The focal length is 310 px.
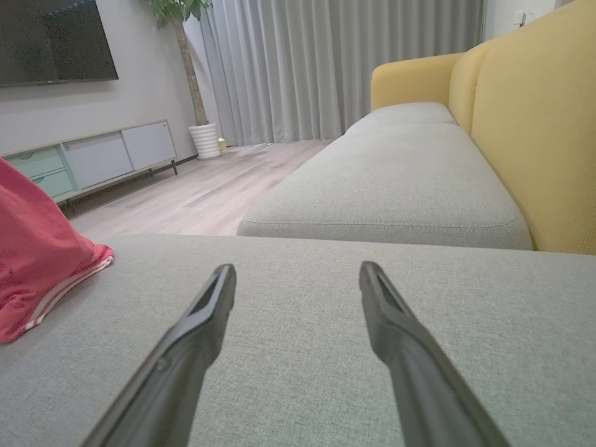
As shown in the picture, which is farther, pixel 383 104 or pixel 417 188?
pixel 383 104

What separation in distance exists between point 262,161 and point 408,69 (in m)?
1.432

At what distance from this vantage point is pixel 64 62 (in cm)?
223.4

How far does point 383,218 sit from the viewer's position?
21.67 inches

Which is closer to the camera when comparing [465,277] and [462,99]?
[465,277]

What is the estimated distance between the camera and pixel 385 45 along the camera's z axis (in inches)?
128.27

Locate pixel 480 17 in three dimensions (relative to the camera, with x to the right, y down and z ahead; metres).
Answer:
(1.685, -1.903, 2.926)

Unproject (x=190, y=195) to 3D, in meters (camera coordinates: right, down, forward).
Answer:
(-0.775, -0.201, 2.207)

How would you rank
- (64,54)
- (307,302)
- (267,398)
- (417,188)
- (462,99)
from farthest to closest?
(64,54)
(462,99)
(417,188)
(307,302)
(267,398)

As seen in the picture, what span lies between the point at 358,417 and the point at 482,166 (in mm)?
748

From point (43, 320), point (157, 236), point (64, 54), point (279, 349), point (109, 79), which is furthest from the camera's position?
point (109, 79)

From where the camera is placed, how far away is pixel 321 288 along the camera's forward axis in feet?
0.974

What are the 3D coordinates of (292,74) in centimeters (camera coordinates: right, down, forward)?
(-6.9, -171.3, 365.0)

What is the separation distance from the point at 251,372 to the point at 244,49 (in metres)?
4.141

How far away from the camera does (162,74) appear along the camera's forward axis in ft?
10.553

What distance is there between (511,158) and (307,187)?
0.478 metres

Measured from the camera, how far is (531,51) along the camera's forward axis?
0.646 metres

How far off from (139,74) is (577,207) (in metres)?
3.454

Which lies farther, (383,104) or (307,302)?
(383,104)

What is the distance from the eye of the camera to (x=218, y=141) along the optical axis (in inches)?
141.16

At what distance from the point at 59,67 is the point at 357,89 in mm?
2730

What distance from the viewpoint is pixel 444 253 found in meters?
0.355

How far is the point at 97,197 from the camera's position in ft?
8.246
